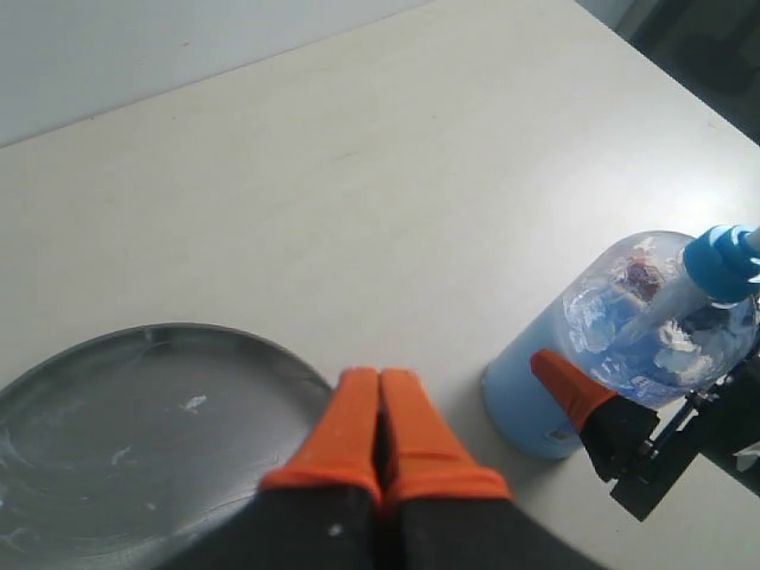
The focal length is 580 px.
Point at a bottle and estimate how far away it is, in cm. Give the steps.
Location: (658, 320)
Opposite edges: (594, 262), (665, 403)
Size in pixels = sqrt((665 - 594)**2 + (403 - 262)**2) = 158 px
Physical size ~ 8.4 cm
Distance from the camera = focal length * physical size / size in pixels = 580 * 8.4 / 158 = 30.8 cm
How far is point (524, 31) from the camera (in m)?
0.725
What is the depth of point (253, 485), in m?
0.365
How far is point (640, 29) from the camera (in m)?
1.362
